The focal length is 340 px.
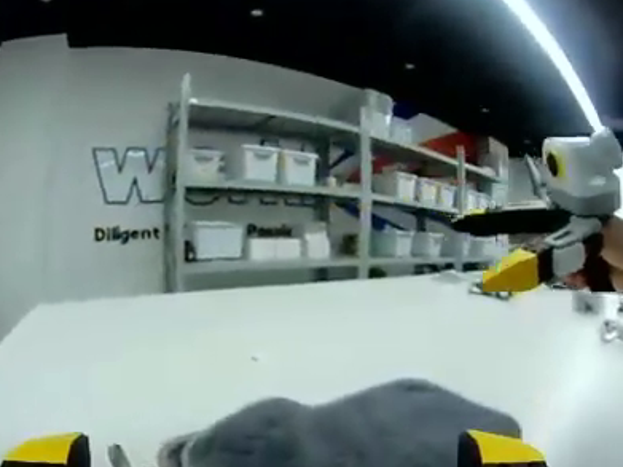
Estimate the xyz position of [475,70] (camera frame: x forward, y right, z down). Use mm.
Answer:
(3072, 1793, -1814)

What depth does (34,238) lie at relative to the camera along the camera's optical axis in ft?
6.221

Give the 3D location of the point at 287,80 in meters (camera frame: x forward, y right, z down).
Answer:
(3.168, -0.199, -1.547)

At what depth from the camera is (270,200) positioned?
3111 mm

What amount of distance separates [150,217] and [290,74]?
6.444ft

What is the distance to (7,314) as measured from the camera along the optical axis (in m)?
1.731

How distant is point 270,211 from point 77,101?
199.3 centimetres

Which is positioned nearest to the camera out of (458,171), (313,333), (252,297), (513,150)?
(313,333)

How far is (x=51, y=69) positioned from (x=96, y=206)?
1.271 metres

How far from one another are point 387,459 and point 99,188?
8.927 feet

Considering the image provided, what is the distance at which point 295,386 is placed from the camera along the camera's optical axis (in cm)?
42.0

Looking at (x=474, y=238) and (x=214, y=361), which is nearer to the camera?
(x=214, y=361)

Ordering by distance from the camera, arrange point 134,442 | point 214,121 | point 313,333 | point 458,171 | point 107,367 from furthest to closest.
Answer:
point 458,171
point 214,121
point 313,333
point 107,367
point 134,442

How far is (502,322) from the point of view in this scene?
77.4cm

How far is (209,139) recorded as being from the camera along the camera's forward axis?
273.5 cm

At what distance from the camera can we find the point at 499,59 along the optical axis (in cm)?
276.2

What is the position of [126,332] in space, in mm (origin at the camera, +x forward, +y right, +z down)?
(595, -375, 192)

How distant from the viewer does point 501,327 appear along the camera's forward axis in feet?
2.394

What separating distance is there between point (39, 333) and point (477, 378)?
0.833m

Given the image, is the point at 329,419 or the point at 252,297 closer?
the point at 329,419

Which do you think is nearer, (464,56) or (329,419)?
(329,419)

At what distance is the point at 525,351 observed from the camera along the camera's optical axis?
558 mm

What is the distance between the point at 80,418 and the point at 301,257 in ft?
8.603
